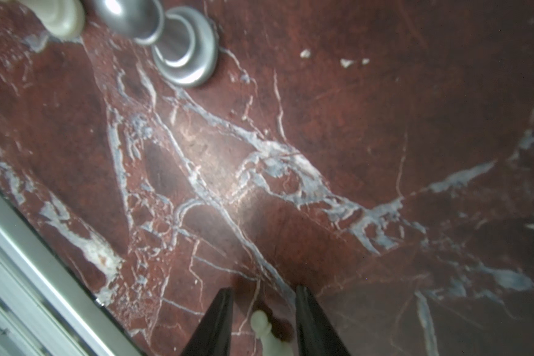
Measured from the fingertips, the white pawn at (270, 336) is 1 in away.
